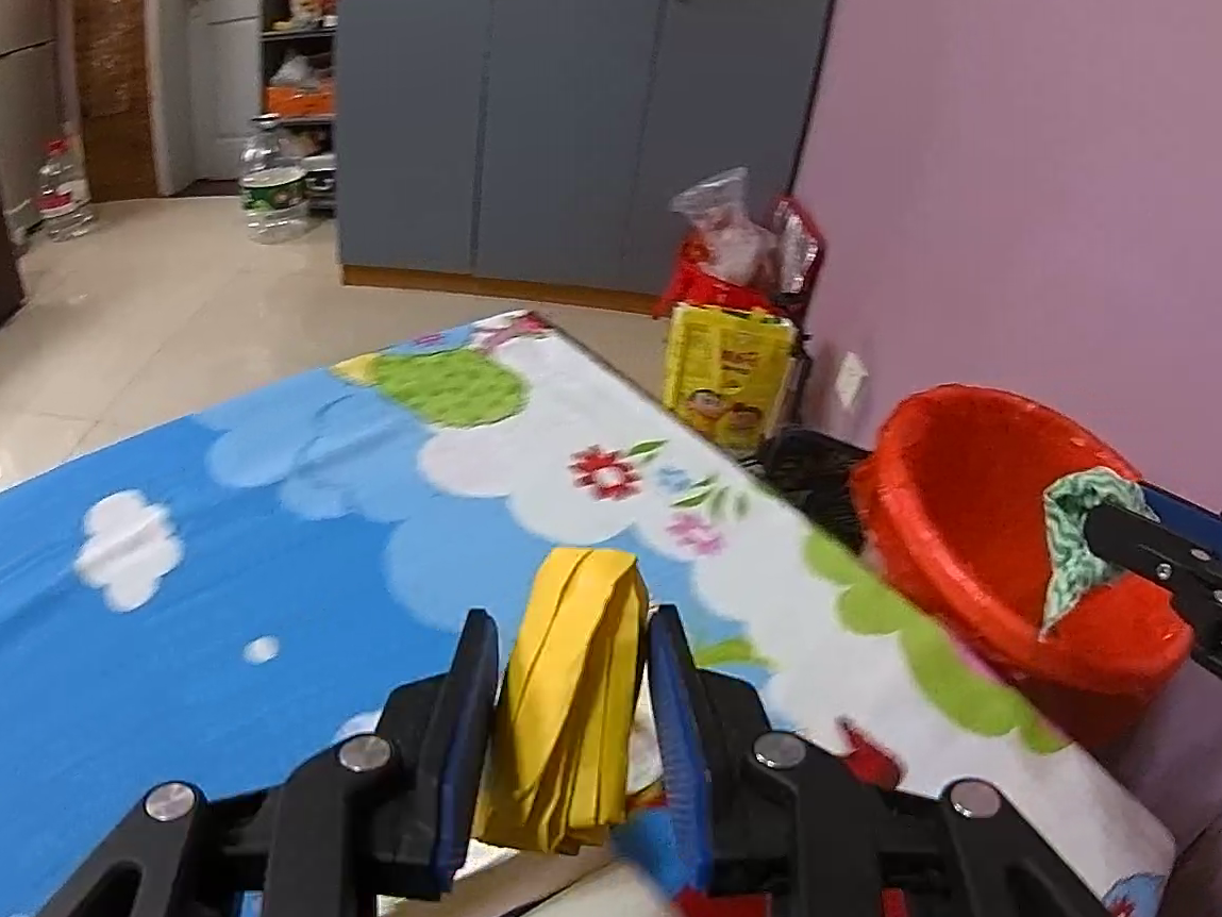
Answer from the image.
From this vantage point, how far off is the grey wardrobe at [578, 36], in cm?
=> 131.2
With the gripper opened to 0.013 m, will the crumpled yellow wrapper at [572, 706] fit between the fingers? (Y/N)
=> N.
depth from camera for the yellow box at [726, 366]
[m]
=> 1.209
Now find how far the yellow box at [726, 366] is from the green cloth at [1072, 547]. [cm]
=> 106.0
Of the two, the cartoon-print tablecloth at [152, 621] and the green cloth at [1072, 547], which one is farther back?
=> cartoon-print tablecloth
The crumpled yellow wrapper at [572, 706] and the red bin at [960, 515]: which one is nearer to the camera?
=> crumpled yellow wrapper
